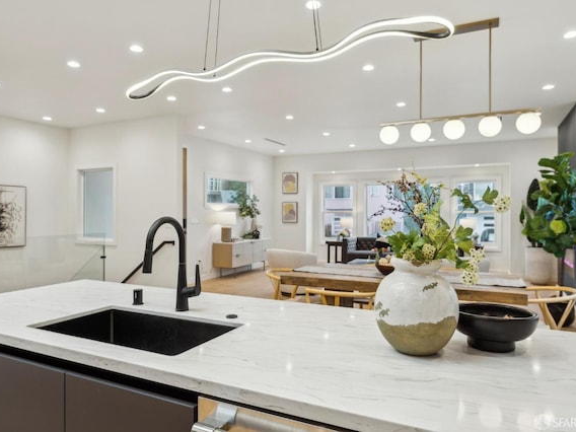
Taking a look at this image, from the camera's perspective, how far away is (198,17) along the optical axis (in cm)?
287

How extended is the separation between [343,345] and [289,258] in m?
4.35

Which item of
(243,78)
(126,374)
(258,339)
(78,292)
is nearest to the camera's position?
(126,374)

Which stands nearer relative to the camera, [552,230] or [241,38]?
[241,38]

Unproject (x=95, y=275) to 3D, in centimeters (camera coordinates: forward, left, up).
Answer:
(532, 266, -82)

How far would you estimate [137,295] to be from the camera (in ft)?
5.74

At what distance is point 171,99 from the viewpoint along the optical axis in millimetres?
4985

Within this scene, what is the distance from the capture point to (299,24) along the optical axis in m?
2.98

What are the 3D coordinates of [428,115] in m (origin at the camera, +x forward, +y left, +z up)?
(5.91, -2.11, 1.52)

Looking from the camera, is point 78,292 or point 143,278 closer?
point 78,292

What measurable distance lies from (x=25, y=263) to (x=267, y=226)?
19.5ft

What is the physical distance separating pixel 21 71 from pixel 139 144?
208cm

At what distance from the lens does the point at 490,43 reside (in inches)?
123

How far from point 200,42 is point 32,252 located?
3.41 meters

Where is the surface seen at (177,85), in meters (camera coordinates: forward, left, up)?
(4.46, 1.27, 1.51)

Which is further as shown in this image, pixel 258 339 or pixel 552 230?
pixel 552 230

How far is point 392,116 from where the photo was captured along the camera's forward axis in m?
5.95

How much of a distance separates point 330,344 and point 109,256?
5730mm

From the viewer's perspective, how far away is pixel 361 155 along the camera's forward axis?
9315 mm

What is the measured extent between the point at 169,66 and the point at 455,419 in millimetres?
3894

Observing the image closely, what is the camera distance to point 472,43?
3359mm

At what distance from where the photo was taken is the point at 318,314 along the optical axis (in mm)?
1594

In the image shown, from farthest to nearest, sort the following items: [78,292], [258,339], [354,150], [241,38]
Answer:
1. [354,150]
2. [241,38]
3. [78,292]
4. [258,339]
